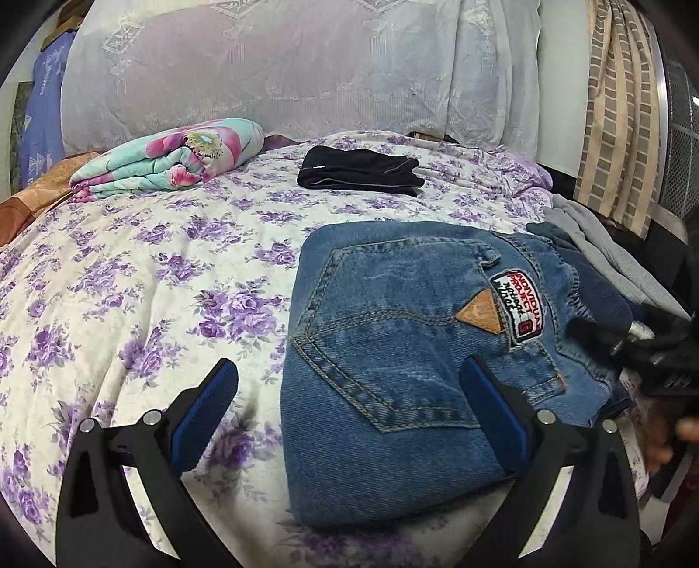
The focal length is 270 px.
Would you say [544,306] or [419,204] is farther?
[419,204]

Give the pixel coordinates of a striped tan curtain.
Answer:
[621,109]

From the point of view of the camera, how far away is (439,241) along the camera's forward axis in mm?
153

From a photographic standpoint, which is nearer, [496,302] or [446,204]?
[496,302]

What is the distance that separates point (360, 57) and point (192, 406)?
3.028 feet

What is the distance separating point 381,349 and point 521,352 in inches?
2.83

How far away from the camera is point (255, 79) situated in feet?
2.032

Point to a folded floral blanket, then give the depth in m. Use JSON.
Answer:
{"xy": [171, 162], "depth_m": 0.388}

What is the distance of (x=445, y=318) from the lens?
0.386 feet

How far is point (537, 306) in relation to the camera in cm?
11.9

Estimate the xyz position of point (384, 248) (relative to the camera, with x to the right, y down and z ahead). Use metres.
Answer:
(0.021, -0.022, 0.151)

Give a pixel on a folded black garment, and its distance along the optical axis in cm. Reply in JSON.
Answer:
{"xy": [358, 175], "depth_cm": 50.6}

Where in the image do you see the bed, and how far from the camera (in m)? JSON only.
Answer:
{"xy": [131, 271], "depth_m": 0.185}

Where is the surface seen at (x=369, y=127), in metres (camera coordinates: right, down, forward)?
(0.072, -0.496, 0.730)

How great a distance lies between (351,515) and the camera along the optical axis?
0.214ft

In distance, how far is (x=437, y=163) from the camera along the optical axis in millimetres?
675

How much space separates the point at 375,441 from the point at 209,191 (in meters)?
0.437

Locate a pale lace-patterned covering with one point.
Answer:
(306, 66)

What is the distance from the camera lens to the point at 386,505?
0.067 meters

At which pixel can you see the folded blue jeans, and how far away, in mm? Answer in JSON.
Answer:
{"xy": [393, 350], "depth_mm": 108}

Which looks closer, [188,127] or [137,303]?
[137,303]

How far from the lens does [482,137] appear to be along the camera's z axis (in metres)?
0.748

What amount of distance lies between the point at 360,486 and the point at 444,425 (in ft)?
0.128
